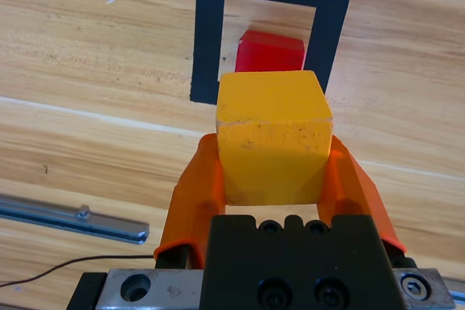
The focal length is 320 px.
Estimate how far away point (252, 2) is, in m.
0.217
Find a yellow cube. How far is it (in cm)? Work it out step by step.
Position in the image: (273, 136)
Endpoints: (217, 137), (332, 134)
Apparent size = √((332 − 217)² + (137 − 134)²) = 115 px
Physical size ≈ 3.9 cm
Distance = focal length × physical size / apparent size = 320 × 3.9 / 115 = 10.9 cm
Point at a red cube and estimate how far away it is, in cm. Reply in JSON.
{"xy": [269, 52], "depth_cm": 19.0}
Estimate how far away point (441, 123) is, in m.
0.241
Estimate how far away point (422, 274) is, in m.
0.079
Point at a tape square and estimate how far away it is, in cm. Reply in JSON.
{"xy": [206, 30], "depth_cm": 22.9}
